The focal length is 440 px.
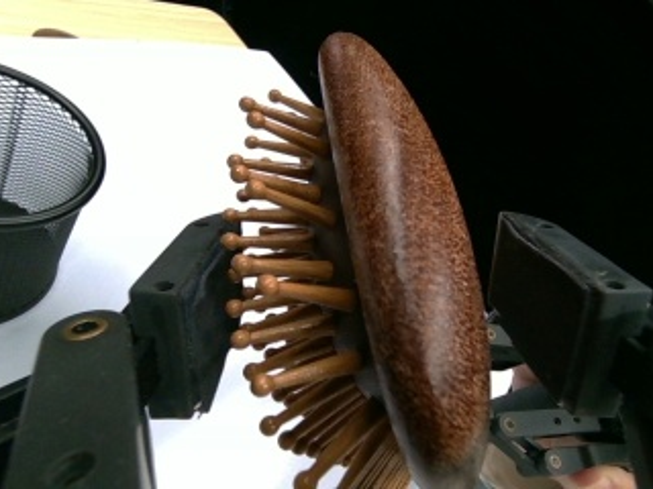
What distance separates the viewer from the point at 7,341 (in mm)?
231

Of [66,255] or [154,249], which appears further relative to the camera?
[154,249]

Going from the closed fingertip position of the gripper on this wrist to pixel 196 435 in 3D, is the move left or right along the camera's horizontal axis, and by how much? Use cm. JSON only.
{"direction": "left", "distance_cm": 9.0}

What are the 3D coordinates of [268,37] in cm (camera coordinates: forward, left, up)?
(135.8, 17.8, 63.7)

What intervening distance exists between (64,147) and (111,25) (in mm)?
294

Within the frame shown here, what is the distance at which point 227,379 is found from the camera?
0.956 feet

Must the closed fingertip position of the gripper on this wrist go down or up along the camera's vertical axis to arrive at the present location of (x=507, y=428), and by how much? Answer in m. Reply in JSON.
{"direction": "down", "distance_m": 0.070}

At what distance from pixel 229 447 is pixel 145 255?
13.8 centimetres

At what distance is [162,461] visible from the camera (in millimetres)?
242

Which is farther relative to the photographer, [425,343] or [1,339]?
[1,339]

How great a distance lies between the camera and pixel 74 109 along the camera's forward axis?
0.21 metres

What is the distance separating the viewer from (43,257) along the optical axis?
0.21 metres

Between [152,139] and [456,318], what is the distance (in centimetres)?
35.7

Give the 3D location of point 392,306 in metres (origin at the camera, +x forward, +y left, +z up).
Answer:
(0.067, -0.010, -0.010)

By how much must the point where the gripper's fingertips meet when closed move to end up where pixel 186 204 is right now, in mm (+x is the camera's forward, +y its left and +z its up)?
(240, 124, 38)

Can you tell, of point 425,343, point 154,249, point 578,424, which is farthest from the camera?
point 154,249

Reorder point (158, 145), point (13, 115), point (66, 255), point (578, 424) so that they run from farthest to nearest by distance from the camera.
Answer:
point (158, 145) → point (66, 255) → point (13, 115) → point (578, 424)

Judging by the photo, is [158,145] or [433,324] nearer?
[433,324]

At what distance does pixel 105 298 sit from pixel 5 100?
120mm

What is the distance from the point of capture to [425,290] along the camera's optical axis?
0.07 m

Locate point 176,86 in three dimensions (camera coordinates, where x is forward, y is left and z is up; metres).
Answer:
(0.425, 0.143, 0.152)

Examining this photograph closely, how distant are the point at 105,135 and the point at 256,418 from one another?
0.784ft

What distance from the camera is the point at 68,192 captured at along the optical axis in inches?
9.17

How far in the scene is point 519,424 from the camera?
0.18 meters

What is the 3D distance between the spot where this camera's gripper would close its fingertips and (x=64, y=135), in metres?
0.19

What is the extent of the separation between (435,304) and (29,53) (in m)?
0.40

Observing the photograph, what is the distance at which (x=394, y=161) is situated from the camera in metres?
0.07
